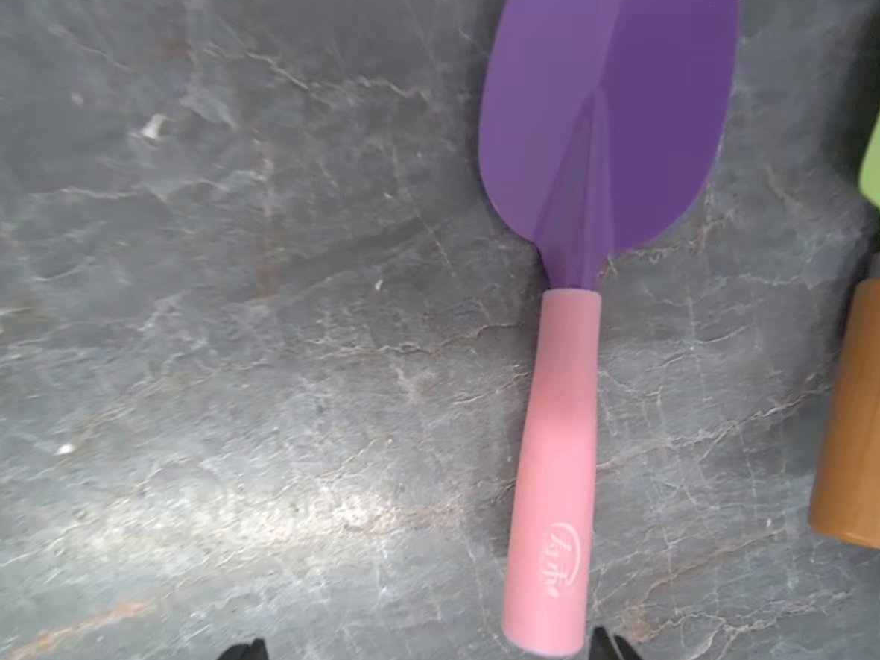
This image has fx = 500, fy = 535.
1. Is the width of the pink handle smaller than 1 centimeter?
Nope
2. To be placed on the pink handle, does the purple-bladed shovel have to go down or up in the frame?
down
